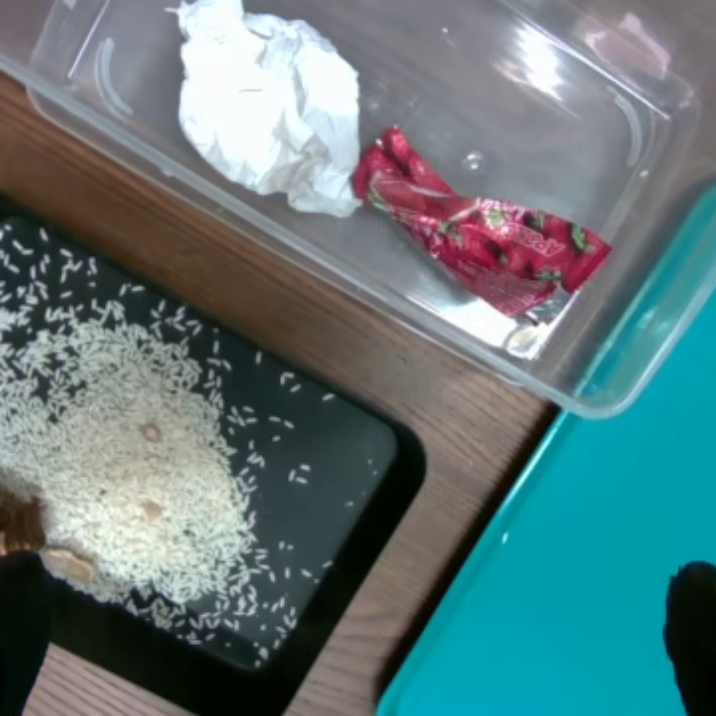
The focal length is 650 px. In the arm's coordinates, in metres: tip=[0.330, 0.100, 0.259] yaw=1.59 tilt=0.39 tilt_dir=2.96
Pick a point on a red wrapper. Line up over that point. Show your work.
Red wrapper: pixel (516, 251)
Where the gripper would land: (322, 385)
Error right in the image ~ 0.091 m
Error up in the image ~ 0.069 m
Image right, in the arm's axes = (cos(yaw), sin(yaw)) = (cos(1.59), sin(1.59)) = (-0.019, 1.000)
Image up, in the arm's axes = (-sin(yaw), cos(yaw)) = (-1.000, -0.019)
Move = error right * image right + error up * image up = 0.091 * (-0.019, 1.000) + 0.069 * (-1.000, -0.019) = (-0.071, 0.090) m
Target = tip + move = (0.330, 0.100) + (-0.071, 0.090) = (0.259, 0.190) m
Distance to move = sqrt((-0.071)**2 + 0.090**2) = 0.115 m
Already lined up (within 0.02 m)? 0.115 >= 0.02, so no
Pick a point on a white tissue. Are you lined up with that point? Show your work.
White tissue: pixel (269, 100)
Where the gripper would land: (322, 385)
Error right in the image ~ -0.025 m
Error up in the image ~ 0.140 m
Image right, in the arm's axes = (cos(yaw), sin(yaw)) = (cos(1.59), sin(1.59)) = (-0.019, 1.000)
Image up, in the arm's axes = (-sin(yaw), cos(yaw)) = (-1.000, -0.019)
Move = error right * image right + error up * image up = -0.025 * (-0.019, 1.000) + 0.140 * (-1.000, -0.019) = (-0.140, -0.028) m
Target = tip + move = (0.330, 0.100) + (-0.140, -0.028) = (0.190, 0.072) m
Distance to move = sqrt((-0.140)**2 + (-0.028)**2) = 0.143 m
Lined up (within 0.02 m)? 0.143 >= 0.02, so no
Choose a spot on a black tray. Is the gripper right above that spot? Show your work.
Black tray: pixel (335, 516)
Where the gripper would land: (322, 385)
Error right in the image ~ 0.008 m
Error up in the image ~ -0.075 m
Image right, in the arm's axes = (cos(yaw), sin(yaw)) = (cos(1.59), sin(1.59)) = (-0.019, 1.000)
Image up, in the arm's axes = (-sin(yaw), cos(yaw)) = (-1.000, -0.019)
Move = error right * image right + error up * image up = 0.008 * (-0.019, 1.000) + (-0.075) * (-1.000, -0.019) = (0.075, 0.009) m
Target = tip + move = (0.330, 0.100) + (0.075, 0.009) = (0.405, 0.109) m
Distance to move = sqrt(0.075**2 + 0.009**2) = 0.076 m
Lined up (within 0.02 m)? 0.076 >= 0.02, so no
